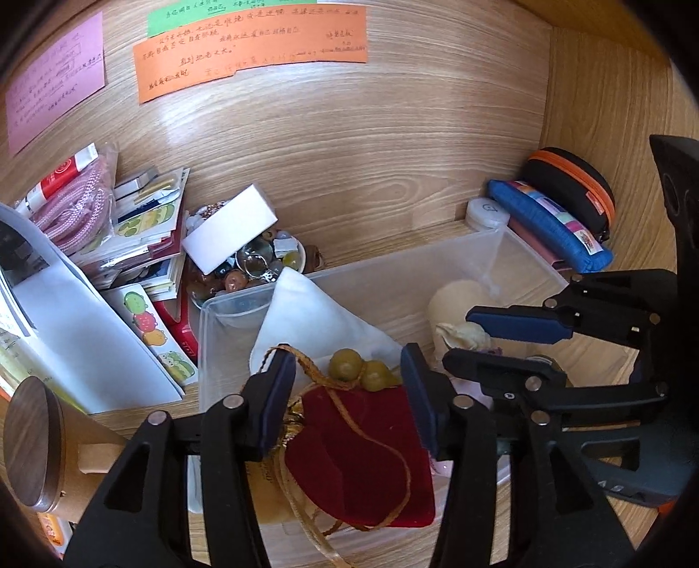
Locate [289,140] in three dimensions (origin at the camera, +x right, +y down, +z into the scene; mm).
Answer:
(-55, -132, 220)

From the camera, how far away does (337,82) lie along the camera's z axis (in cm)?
19.7

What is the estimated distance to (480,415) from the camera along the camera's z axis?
0.066 meters

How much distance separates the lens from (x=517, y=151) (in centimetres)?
32.2

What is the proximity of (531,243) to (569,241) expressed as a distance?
0.226 ft

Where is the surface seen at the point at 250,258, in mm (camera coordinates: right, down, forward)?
(-80, -20, 205)

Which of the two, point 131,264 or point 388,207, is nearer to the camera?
point 131,264

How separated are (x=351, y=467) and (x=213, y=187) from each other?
0.800ft

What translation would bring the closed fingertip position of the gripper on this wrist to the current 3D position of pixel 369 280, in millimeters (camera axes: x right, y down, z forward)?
(15, -37, 64)

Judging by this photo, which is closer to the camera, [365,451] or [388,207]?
[365,451]

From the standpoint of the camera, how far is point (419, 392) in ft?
0.276

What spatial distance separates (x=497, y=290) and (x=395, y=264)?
0.403 ft

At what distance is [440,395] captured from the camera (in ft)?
0.260

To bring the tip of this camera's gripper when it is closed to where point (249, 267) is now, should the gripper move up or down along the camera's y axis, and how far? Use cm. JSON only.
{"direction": "up", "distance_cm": 4.7}

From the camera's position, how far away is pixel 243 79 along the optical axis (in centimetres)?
16.5

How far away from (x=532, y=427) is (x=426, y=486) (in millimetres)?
52

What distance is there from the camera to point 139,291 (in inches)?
5.25

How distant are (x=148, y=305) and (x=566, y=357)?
13.96 inches

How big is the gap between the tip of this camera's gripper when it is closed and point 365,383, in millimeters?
19

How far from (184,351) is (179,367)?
15 millimetres

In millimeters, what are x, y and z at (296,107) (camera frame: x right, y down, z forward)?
(-47, -158, 201)

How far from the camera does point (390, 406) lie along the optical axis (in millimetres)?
123

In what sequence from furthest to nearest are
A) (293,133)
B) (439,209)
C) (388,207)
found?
(439,209), (388,207), (293,133)

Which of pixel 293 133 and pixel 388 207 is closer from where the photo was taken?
pixel 293 133

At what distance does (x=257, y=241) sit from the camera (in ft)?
0.718

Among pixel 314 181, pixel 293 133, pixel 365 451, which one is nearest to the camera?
pixel 365 451

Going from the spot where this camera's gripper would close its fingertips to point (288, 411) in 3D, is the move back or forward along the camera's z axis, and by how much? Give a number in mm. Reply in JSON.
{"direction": "back", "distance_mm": 24}
